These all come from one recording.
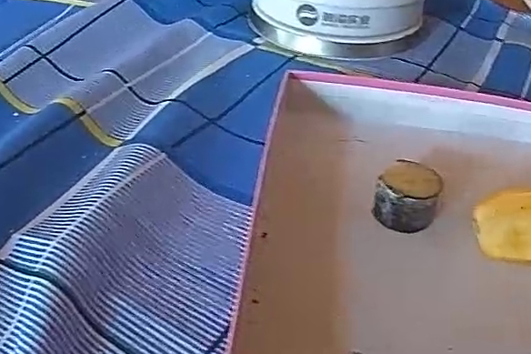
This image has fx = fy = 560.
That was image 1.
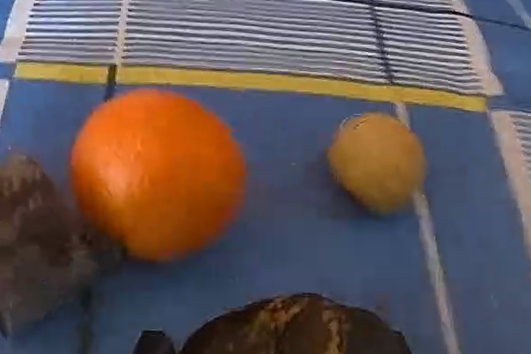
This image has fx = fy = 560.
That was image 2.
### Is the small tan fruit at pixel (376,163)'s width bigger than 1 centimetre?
Yes.

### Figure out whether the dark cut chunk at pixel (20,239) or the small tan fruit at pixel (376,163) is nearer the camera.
The dark cut chunk.

